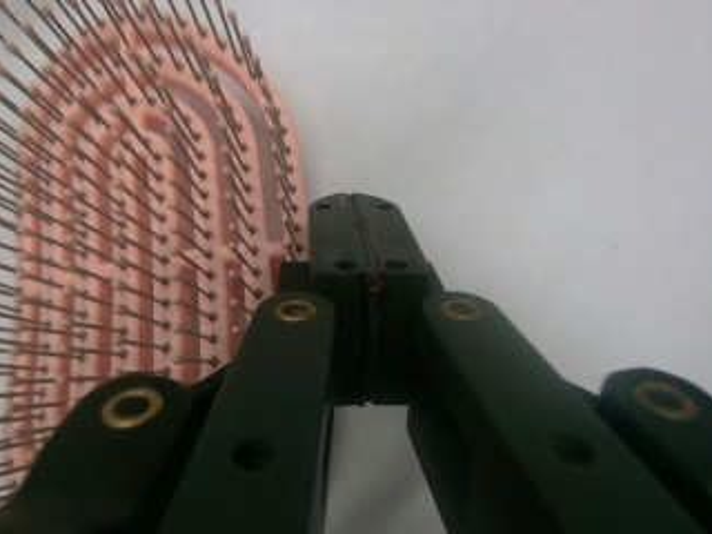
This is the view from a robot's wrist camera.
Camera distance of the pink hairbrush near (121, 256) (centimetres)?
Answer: 10.3 centimetres
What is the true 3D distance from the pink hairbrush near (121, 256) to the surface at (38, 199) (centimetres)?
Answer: 3.5 centimetres
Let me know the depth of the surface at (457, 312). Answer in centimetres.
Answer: 7.8 centimetres
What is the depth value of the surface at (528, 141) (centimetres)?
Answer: 12.0 centimetres
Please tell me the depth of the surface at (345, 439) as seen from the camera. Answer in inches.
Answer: 4.1 inches
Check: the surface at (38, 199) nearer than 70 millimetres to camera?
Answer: no
